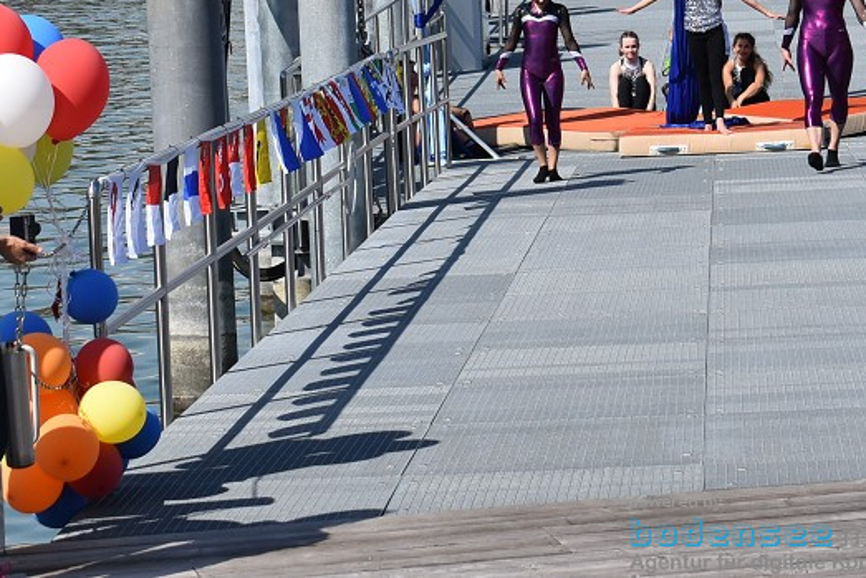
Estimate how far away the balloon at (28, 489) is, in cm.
1457.2
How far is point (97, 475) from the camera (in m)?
15.290
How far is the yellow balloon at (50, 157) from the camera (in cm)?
1751.5
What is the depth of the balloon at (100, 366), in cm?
1574.9
